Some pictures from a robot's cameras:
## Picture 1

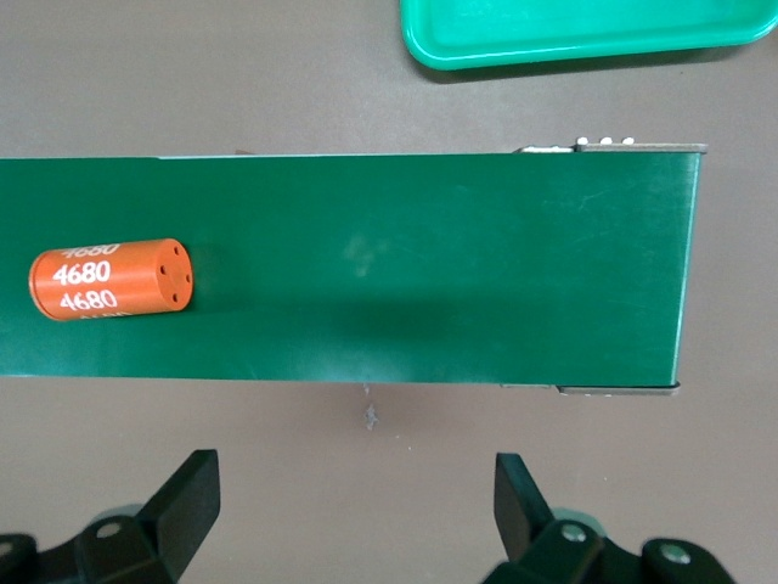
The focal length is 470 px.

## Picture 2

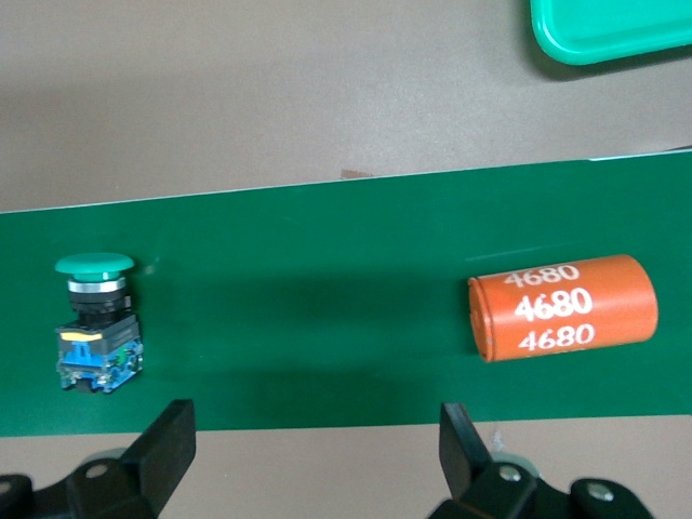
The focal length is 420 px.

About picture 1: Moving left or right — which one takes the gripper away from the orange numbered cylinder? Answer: Right.
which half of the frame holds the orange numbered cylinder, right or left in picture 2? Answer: Right.
